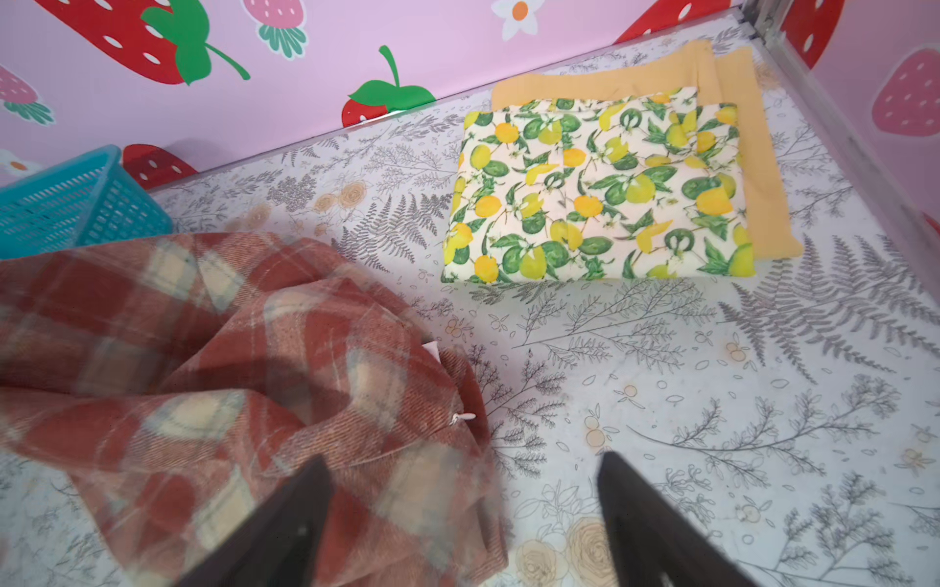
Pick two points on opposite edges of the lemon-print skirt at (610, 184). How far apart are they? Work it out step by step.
Physical span ≈ 23.2 cm
Opposite edges: (455, 188), (742, 181)
Apparent span = √((742 - 455)² + (188 - 181)²) = 287 px
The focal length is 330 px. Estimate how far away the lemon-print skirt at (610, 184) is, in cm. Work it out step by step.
Distance = focal length × physical span / apparent span = 330 × 23.2 / 287 = 26.7 cm
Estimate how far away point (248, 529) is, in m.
0.07
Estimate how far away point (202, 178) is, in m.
0.54
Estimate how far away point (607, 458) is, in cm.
9.0
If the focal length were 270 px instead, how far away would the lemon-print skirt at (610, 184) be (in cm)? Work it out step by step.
Distance = focal length × physical span / apparent span = 270 × 23.2 / 287 = 21.8 cm
